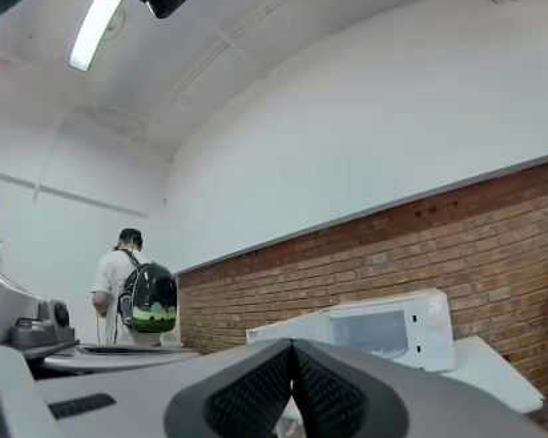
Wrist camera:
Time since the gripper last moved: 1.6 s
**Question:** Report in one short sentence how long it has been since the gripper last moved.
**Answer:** The gripper last moved 1.6 s ago.

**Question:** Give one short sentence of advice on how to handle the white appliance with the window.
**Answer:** Move its door gently by the edge and avoid knocking the window.

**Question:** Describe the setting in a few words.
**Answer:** Indoor room with high white walls

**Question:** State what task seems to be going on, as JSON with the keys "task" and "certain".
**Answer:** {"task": "reaching with a gripper near a work surface, exact goal unclear", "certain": false}

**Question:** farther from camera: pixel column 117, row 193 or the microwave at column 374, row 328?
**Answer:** pixel column 117, row 193

